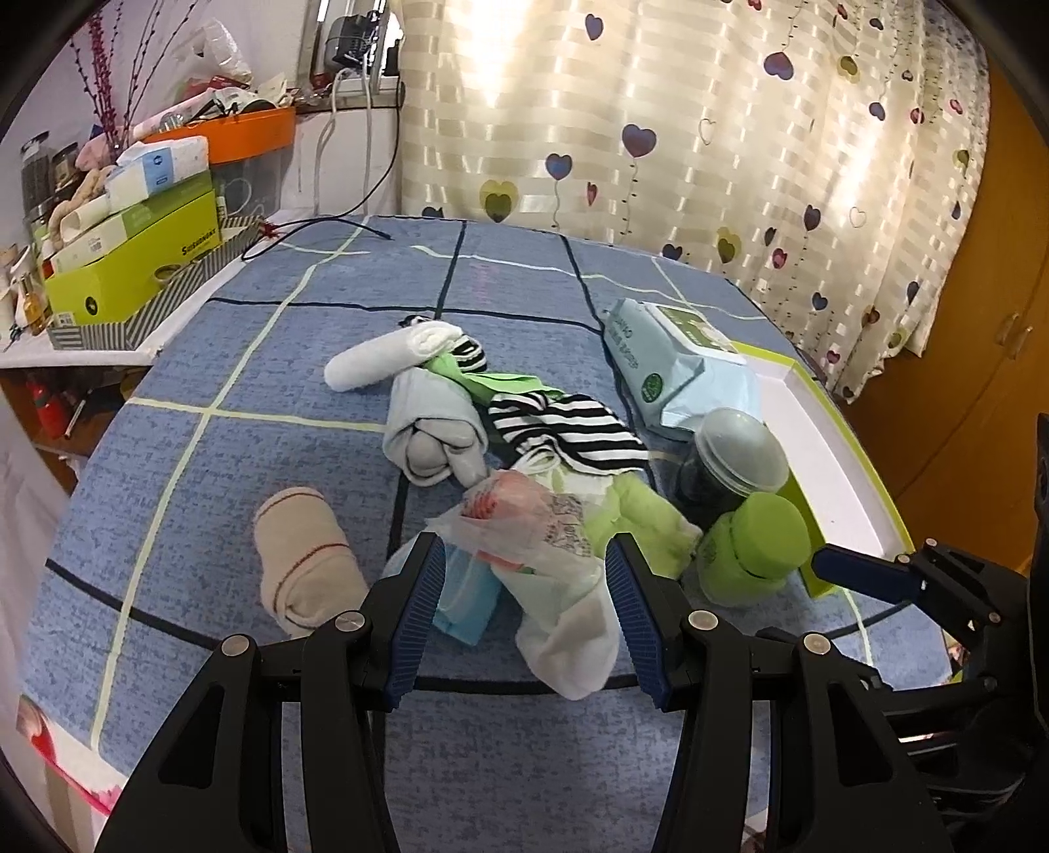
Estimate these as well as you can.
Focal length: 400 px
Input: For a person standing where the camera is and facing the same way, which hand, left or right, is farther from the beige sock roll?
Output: Right.
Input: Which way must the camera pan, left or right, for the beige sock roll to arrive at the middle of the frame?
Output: Left.
